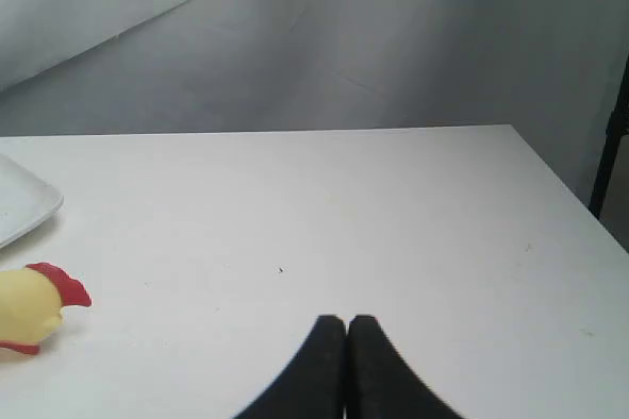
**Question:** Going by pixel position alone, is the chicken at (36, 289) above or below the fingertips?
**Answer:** above

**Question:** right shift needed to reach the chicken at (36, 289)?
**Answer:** no

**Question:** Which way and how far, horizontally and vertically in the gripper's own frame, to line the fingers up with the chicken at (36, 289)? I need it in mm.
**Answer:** 184 to the left and 71 down

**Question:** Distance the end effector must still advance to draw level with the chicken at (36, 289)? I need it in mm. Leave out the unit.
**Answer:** 192

